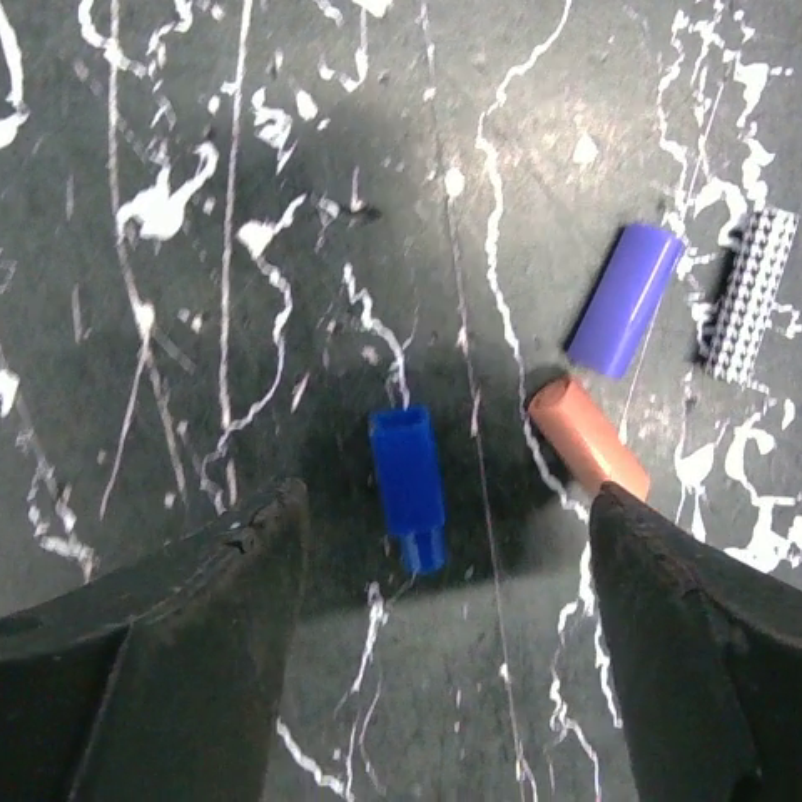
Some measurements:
> how long the stubby blue pen cap at x=620, y=309 is?
Around 3.0 centimetres
> Measure the width of the stubby blue pen cap at x=620, y=309 from the image.
Around 1.2 centimetres
